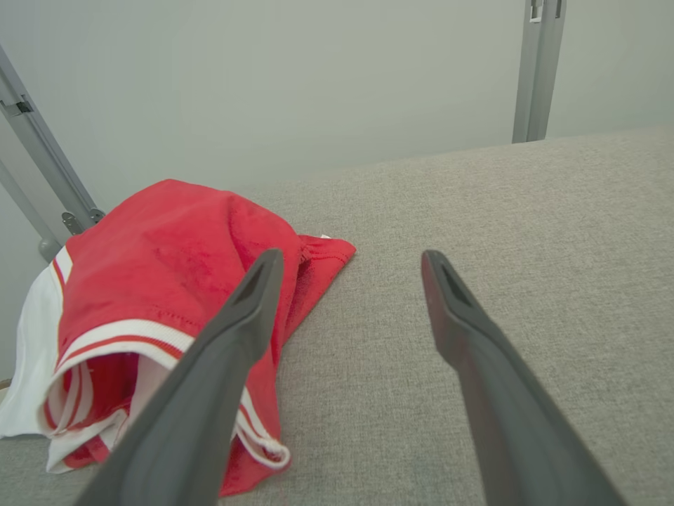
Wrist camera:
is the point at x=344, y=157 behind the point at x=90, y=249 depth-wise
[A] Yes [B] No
A
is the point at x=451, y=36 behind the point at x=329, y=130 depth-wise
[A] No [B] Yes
A
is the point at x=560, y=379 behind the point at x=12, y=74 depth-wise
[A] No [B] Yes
A
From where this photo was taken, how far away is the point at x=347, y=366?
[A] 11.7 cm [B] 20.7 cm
B
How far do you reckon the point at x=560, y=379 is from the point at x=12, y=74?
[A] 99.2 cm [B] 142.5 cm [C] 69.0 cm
A
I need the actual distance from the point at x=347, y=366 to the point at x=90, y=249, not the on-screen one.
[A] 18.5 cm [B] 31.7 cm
A
